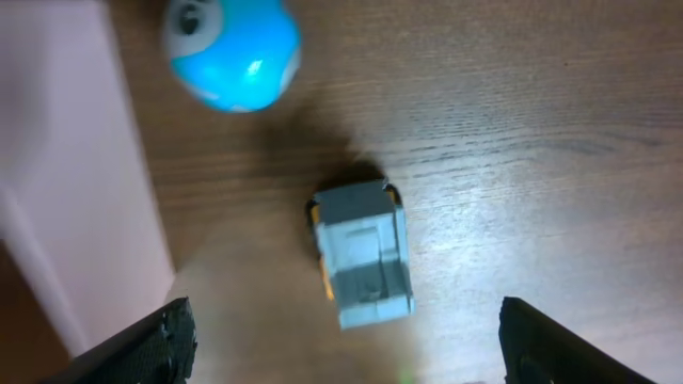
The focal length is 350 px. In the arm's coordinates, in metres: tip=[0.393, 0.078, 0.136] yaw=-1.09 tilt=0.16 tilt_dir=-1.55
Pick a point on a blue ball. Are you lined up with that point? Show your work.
Blue ball: at (231, 37)
Where the gripper would land: (307, 137)
Error right in the image ≈ -0.031 m
Error up in the image ≈ 0.064 m
Image right, in the arm's axes = (cos(yaw), sin(yaw)) = (cos(-1.09), sin(-1.09)) = (0.462, -0.887)
Image up, in the arm's axes = (-sin(yaw), cos(yaw)) = (0.887, 0.462)
Move = error right × image right + error up × image up = -0.031 × (0.462, -0.887) + 0.064 × (0.887, 0.462) = (0.042, 0.057) m
New position = tip + move = (0.393, 0.078) + (0.042, 0.057) = (0.435, 0.135) m
Length of the move = √(0.042² + 0.057²) = 0.071 m
Lined up (within 0.02 m)? 0.071 ≥ 0.02, so no
